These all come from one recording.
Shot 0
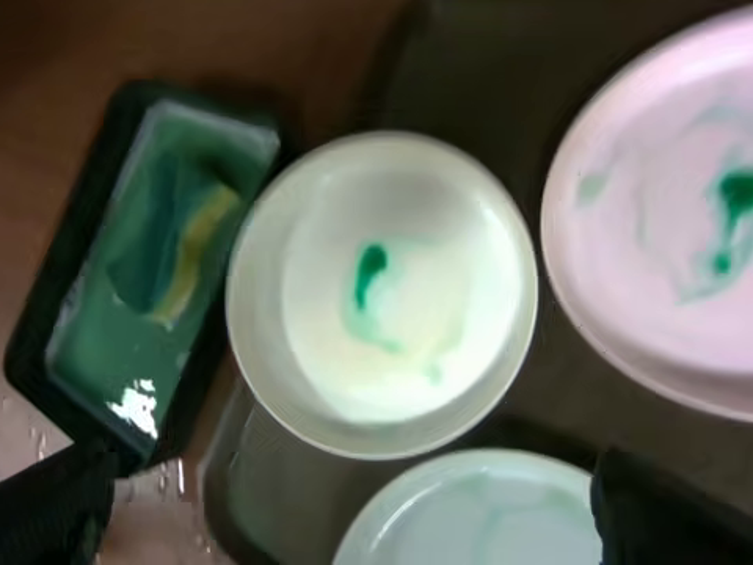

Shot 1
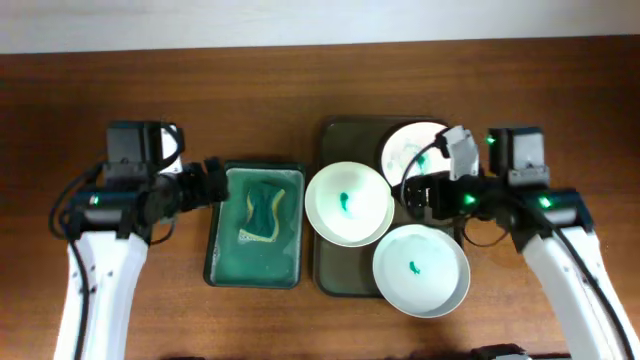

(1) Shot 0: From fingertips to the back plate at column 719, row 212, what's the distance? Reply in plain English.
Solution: It measures 24.8cm.
